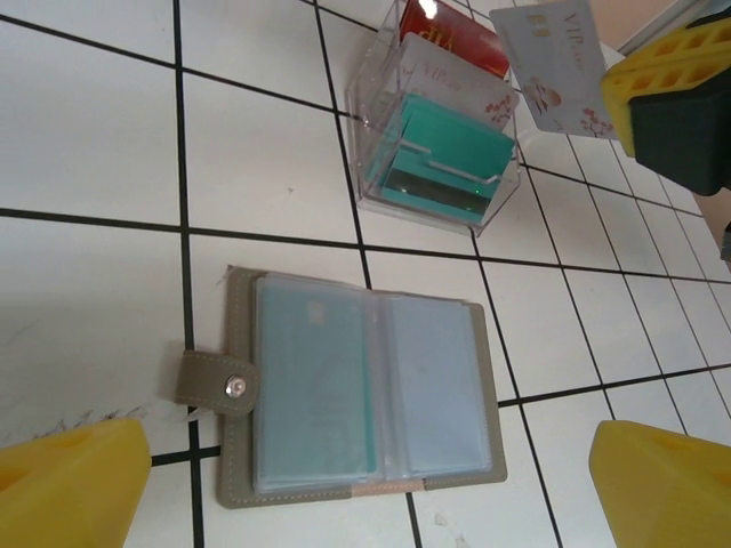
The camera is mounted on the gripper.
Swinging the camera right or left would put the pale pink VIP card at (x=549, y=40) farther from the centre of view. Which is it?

Left

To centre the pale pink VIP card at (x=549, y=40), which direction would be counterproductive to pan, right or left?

Left

